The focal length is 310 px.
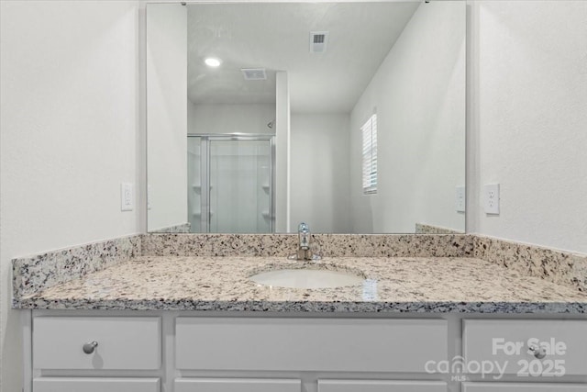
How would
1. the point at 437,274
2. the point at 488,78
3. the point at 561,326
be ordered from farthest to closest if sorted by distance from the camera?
the point at 488,78, the point at 437,274, the point at 561,326

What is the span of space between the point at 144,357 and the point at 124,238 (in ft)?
1.93

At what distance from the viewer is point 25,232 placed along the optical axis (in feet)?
2.61

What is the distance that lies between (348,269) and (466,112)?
2.79ft

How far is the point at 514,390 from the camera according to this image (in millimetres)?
753

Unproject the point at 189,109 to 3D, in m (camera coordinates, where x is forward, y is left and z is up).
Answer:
(1.42, 0.48, 0.40)

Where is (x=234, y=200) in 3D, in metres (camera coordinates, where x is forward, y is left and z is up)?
(1.42, 0.27, -0.02)

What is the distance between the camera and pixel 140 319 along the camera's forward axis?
2.56ft

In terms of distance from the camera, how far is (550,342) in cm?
75

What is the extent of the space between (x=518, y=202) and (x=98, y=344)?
4.39 ft

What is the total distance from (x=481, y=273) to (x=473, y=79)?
81 cm

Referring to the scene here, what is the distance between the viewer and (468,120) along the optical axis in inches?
52.1

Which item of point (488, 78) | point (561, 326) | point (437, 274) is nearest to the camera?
point (561, 326)

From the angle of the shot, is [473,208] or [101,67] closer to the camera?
[101,67]

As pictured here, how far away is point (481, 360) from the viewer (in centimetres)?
76

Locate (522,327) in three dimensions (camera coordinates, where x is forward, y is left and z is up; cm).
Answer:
(75, -56, -32)

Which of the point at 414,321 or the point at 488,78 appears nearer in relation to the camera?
the point at 414,321

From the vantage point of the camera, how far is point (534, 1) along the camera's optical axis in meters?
1.00

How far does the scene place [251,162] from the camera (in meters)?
1.42

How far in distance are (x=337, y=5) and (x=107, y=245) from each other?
1362 millimetres

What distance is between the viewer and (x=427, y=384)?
2.49 feet

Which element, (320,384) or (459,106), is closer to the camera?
(320,384)

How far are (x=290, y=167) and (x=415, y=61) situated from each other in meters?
0.73
